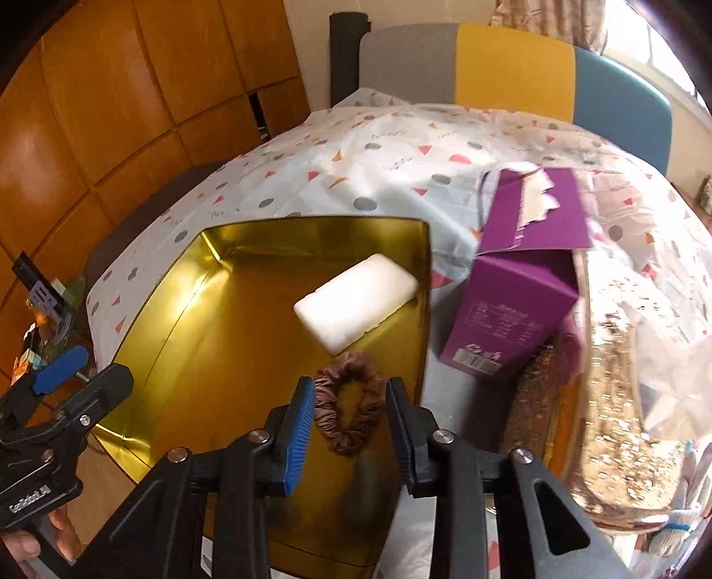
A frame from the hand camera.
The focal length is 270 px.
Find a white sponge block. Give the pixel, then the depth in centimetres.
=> [356, 299], 22.5 cm
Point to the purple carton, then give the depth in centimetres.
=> [511, 307], 12.3 cm
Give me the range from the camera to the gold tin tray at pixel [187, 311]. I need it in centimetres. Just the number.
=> 28.8
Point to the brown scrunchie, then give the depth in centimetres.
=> [349, 403], 19.2 cm
